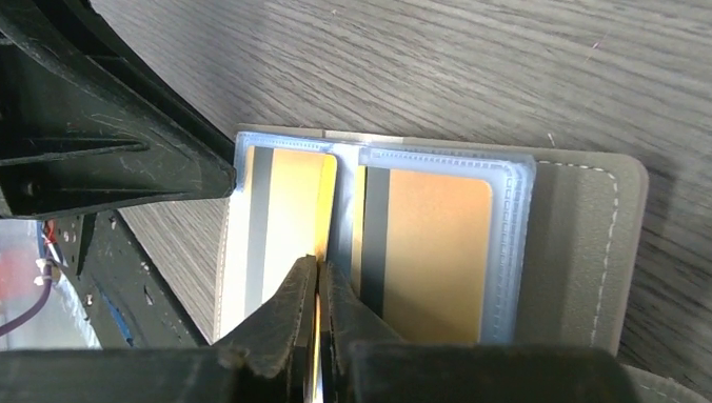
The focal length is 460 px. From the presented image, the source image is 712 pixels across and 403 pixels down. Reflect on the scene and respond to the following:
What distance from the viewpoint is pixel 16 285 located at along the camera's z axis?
0.543 metres

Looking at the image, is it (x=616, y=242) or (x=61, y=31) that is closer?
(x=616, y=242)

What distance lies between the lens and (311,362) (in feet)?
0.322

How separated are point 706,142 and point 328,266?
0.297 ft

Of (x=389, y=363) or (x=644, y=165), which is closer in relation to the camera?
(x=389, y=363)

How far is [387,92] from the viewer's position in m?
0.142

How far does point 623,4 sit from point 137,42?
25.5 centimetres

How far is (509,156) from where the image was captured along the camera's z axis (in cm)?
10.8

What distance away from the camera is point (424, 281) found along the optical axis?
11.8cm

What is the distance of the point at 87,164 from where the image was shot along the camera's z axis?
0.528 ft

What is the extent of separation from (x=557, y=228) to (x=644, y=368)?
34 mm

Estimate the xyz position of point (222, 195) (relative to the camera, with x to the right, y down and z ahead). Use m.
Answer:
(-0.053, -0.002, 0.177)

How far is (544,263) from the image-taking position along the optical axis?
10.7 cm

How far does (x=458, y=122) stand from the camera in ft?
0.414

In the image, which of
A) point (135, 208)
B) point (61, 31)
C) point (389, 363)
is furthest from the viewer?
point (135, 208)

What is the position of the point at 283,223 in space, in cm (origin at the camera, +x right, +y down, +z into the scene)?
(-2.6, 0.8, 16.1)

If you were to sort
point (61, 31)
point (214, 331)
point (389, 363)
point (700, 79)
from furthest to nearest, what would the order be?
point (214, 331), point (61, 31), point (700, 79), point (389, 363)

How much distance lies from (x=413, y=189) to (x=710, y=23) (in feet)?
0.220

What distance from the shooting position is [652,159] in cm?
9.7

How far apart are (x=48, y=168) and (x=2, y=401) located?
6.25 inches

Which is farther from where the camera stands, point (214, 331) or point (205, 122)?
point (214, 331)

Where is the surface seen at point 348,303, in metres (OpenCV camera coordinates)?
(-0.002, 0.023, 0.101)

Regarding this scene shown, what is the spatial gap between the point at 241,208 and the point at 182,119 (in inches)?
1.63
